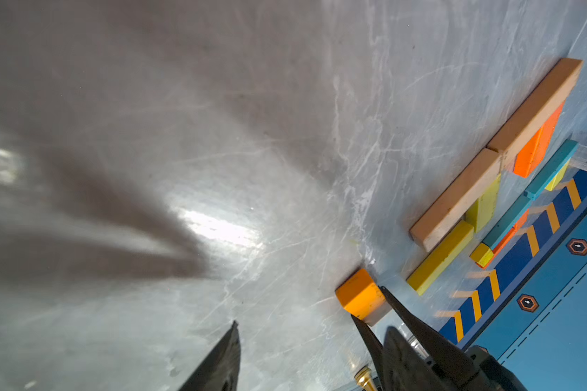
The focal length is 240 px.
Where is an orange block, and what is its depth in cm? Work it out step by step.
Location: (360, 296)
Opposite edges: (344, 308), (375, 283)
Size in pixels = sqrt((375 - 344)**2 + (308 - 283)**2) = 40 px
Physical size ~ 2.8 cm
Distance from the camera = focal length * physical size / size in pixels = 240 * 2.8 / 40 = 16.8 cm
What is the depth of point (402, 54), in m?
0.098
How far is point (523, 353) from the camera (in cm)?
65.3
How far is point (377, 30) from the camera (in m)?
0.086
